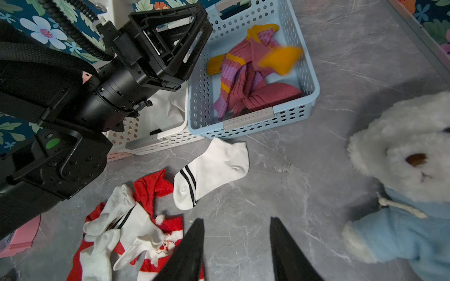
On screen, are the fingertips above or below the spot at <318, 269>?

Above

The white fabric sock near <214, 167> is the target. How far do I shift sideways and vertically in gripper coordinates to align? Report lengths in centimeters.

3.9 centimeters left; 10.9 centimeters down

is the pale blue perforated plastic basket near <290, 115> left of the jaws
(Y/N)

N

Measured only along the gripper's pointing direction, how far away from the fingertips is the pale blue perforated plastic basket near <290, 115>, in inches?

Approx. 7.4 inches

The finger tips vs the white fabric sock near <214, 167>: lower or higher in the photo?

Lower

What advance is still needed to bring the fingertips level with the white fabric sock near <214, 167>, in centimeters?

Approx. 19.9 centimeters

